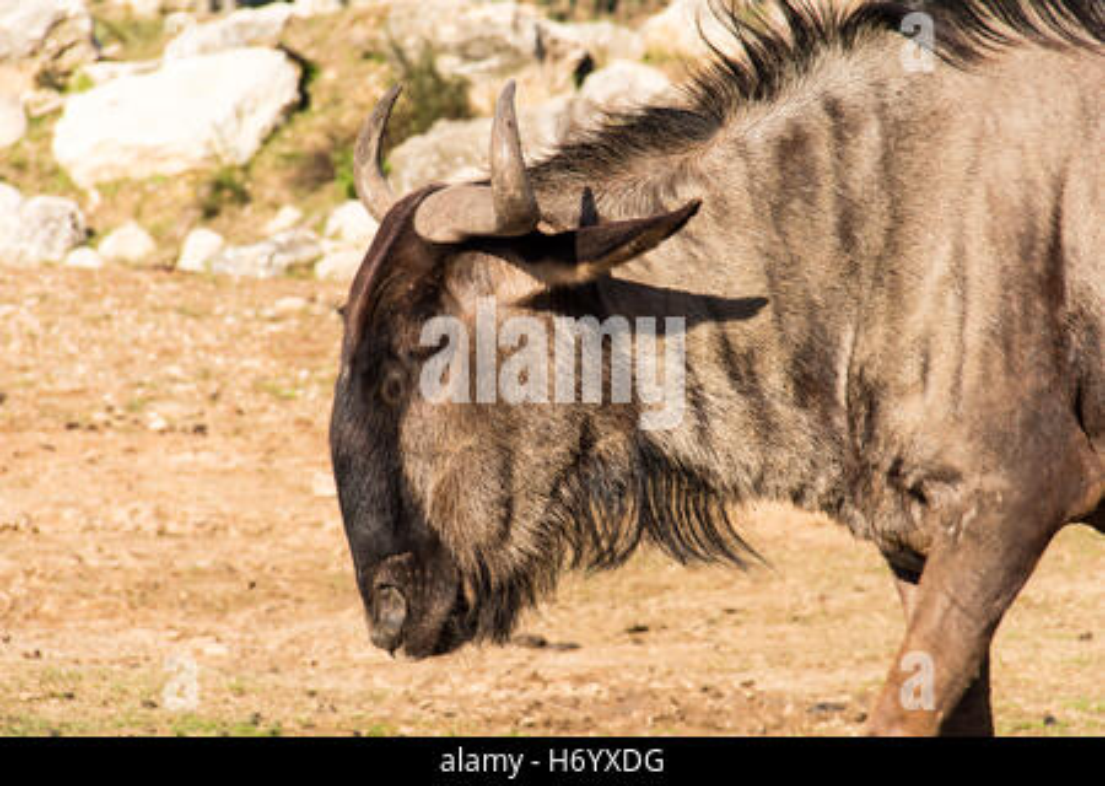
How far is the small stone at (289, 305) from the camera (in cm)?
1373.4
